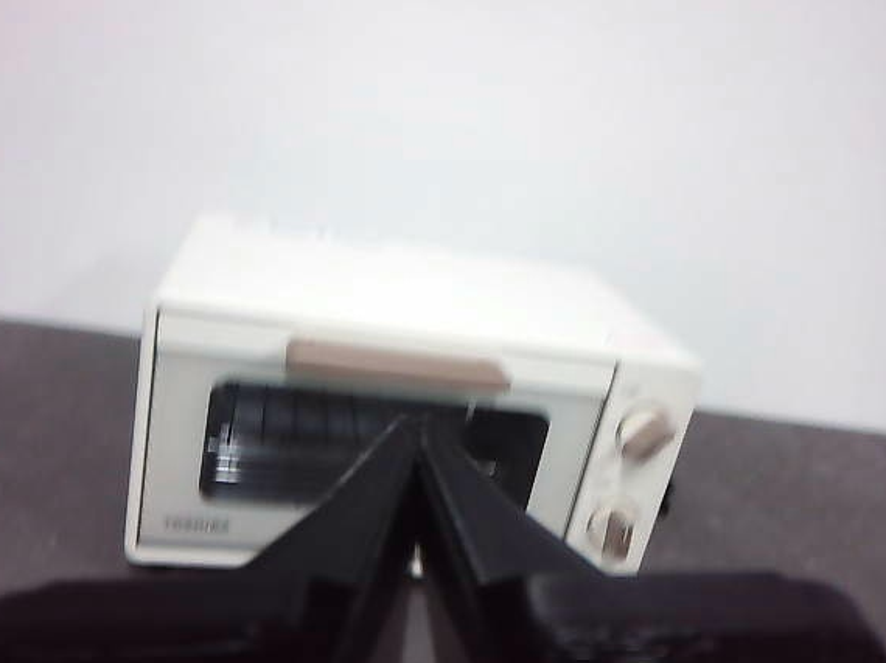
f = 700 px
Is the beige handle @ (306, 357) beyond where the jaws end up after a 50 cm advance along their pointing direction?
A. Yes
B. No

B.

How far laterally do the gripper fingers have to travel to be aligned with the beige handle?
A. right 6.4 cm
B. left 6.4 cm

B.

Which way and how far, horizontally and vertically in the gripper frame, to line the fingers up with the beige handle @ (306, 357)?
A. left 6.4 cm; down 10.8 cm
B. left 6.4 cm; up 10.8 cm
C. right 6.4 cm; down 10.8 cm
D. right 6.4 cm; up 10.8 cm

A.

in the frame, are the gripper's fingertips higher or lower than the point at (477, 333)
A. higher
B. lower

B.

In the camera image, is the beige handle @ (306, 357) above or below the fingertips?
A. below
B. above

B.

